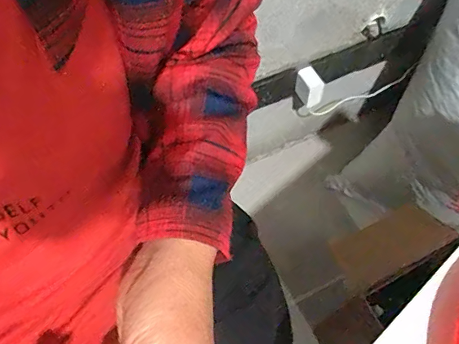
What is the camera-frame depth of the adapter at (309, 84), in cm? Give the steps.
Edges: (297, 72), (320, 101)
Actual size across the view ≈ 6.5 cm
Apparent size = sqrt((320 - 297)^2 + (101 - 72)^2) = 37 px
Focal length ≈ 440 px
Distance = focal length * actual size / apparent size = 440 * 6.5 / 37 = 77.3 cm
